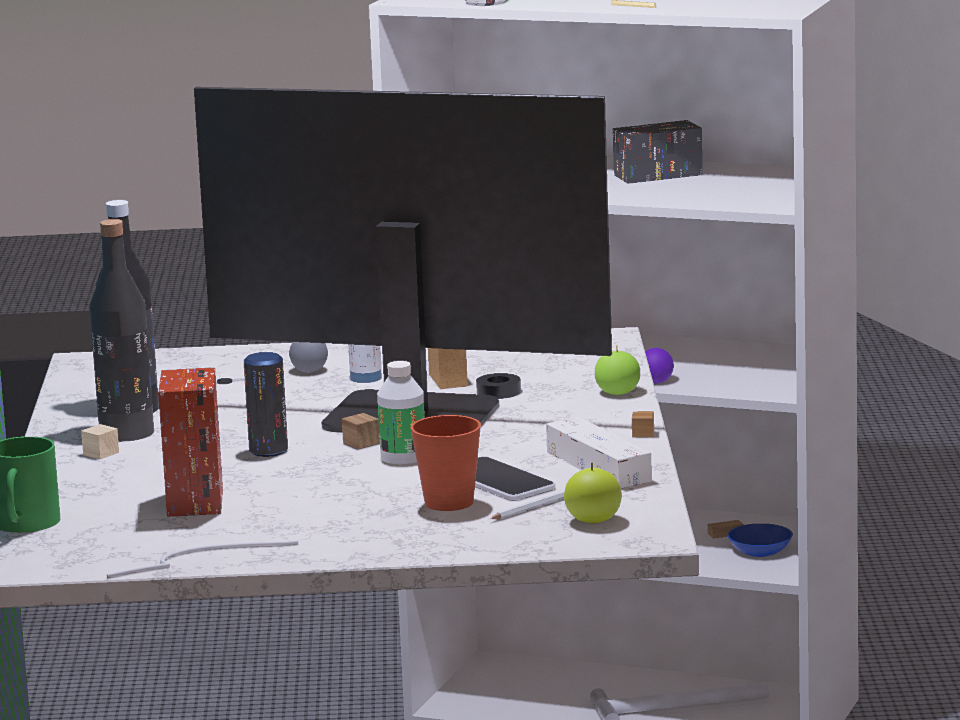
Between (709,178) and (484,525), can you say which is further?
(709,178)

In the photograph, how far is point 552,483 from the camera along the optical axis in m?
4.157

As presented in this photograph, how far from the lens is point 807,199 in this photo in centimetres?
493.4

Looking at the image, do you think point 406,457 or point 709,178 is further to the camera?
point 709,178

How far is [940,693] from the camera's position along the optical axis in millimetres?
5474

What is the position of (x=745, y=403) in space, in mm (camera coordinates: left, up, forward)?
(-416, -68, 5046)

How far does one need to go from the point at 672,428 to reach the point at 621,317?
0.208 metres

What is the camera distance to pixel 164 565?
393.4cm

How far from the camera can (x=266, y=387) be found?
14.105 ft

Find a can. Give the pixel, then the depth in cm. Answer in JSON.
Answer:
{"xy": [265, 404], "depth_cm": 430.6}

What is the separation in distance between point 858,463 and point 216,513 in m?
2.754

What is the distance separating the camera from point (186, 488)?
13.469 feet

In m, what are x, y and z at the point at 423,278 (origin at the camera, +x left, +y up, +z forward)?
(0.077, 0.111, 4.405)

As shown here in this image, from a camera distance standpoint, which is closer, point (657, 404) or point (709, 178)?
point (657, 404)

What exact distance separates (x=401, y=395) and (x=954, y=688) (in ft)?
5.313

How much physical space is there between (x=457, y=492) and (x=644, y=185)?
1.184 meters

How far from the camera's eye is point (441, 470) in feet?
13.361

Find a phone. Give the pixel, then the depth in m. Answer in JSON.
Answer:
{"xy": [509, 480], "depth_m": 4.175}

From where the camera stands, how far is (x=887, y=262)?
7.525m
